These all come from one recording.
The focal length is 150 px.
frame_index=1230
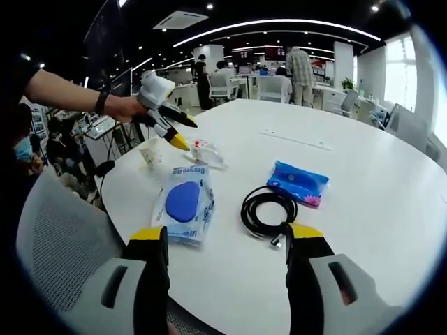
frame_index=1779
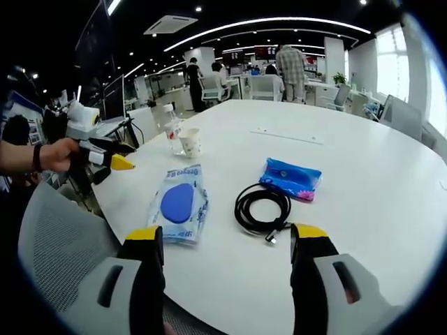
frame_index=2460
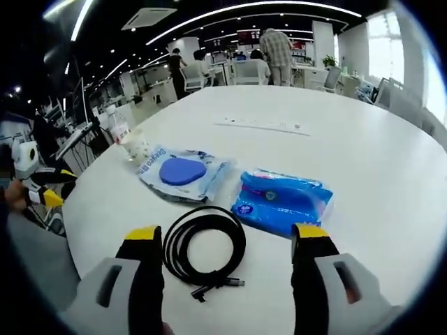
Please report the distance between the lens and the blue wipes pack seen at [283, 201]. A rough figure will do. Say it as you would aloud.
Seven inches.

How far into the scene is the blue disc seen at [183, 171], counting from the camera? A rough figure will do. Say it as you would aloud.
Eleven inches.

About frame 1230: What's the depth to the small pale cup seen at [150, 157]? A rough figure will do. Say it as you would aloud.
Sixteen inches.

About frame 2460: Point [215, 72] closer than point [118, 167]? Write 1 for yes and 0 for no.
0

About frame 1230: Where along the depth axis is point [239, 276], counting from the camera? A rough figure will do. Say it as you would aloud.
Seven inches.

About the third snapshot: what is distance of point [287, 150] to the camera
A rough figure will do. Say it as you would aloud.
Twelve inches.

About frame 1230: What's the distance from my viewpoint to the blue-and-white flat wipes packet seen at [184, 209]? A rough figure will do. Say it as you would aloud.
Eleven inches.

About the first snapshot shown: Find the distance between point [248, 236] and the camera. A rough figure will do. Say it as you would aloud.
Nine inches.

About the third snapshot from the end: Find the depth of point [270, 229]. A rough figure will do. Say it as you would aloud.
Nine inches.

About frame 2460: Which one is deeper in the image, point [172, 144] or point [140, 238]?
Point [172, 144].

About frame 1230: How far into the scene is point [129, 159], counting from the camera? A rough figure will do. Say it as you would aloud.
Twenty inches.

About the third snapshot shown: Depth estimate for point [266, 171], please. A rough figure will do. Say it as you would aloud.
Ten inches.

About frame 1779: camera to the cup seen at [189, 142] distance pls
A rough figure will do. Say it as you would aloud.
Sixteen inches.

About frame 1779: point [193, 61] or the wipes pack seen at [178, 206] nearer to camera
The wipes pack seen at [178, 206].

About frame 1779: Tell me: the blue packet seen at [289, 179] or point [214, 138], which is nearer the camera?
The blue packet seen at [289, 179].

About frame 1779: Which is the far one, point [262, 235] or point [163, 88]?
Point [163, 88].

